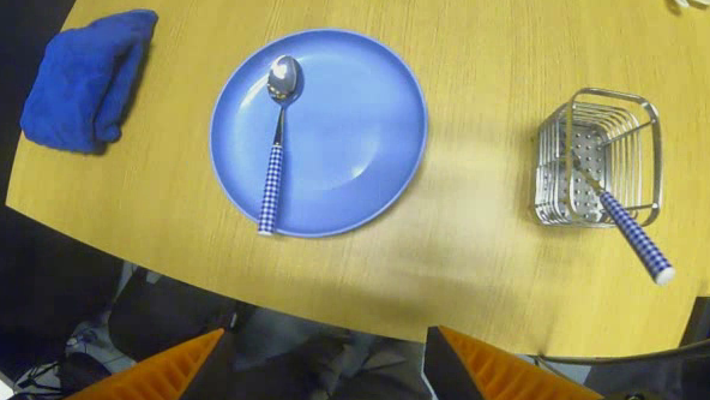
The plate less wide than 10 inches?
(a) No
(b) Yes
b

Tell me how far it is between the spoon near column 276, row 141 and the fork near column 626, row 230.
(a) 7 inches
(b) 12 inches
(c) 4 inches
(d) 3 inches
b

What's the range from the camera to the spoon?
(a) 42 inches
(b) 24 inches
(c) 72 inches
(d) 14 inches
d

